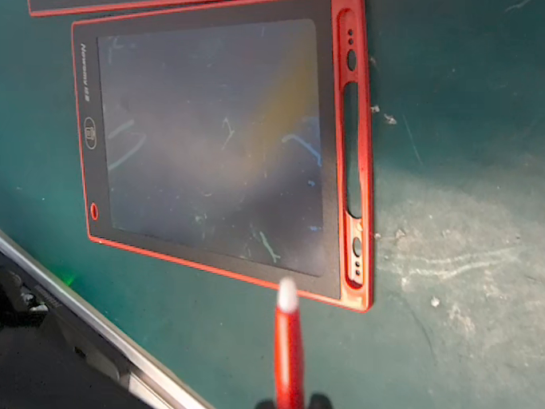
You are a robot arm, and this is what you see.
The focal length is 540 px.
the stylus at (286,338) → the spot at (175,223) length - 24.8 cm.
the stylus at (286,338) depth (from camera) - 10.0 cm.
camera range to the spot at (268,165) - 28.6 cm.
measured depth of the spot at (525,105) - 20.6 cm.
which farther the spot at (383,312) or the spot at (70,179) - The spot at (70,179).
depth difference (the spot at (175,223) farther than the spot at (353,172)) - 8.4 cm.
the spot at (149,37) camera depth - 32.2 cm.
